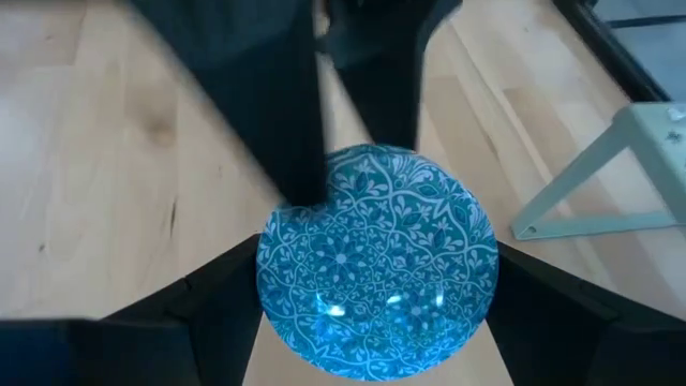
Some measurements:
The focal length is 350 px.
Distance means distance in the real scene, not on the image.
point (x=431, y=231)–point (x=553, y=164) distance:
30.5 cm
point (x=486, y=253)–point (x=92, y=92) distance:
36.7 cm
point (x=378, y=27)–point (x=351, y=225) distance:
9.9 cm
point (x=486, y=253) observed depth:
8.7 cm
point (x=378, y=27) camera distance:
14.6 cm
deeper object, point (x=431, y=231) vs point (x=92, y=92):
Point (x=92, y=92)
